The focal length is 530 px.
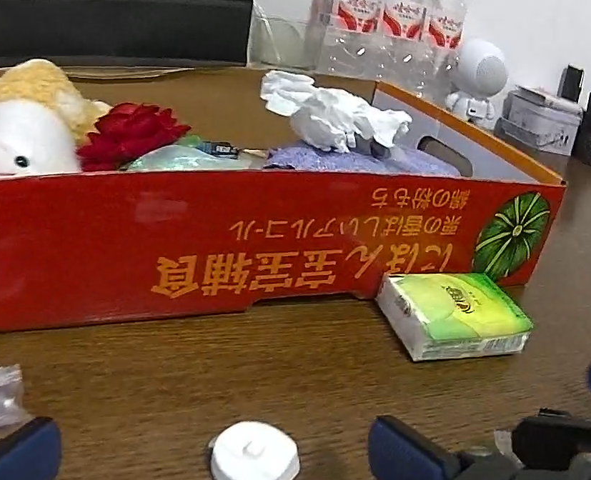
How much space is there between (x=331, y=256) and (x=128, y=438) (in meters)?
0.12

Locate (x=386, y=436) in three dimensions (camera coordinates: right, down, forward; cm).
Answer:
(2.5, 5.0, 13.1)

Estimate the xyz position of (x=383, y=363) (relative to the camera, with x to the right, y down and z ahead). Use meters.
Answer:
(0.039, 0.054, 0.229)

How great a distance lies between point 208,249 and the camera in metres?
0.21

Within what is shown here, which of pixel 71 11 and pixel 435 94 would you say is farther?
pixel 435 94

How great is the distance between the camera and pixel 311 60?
0.61m

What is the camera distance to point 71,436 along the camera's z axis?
0.16m

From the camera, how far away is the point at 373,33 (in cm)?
59.7

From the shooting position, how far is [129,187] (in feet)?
0.61

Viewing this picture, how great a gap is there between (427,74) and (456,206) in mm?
457

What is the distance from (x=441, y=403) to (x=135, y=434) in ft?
0.41

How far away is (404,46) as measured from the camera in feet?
2.03

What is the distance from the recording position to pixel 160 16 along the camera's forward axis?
0.46m

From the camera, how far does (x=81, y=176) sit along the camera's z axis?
176 millimetres

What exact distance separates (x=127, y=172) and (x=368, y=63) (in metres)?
0.50

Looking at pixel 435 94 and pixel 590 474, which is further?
pixel 435 94

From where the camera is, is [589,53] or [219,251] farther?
[589,53]

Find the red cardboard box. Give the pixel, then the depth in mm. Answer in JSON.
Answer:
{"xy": [149, 241], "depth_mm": 202}
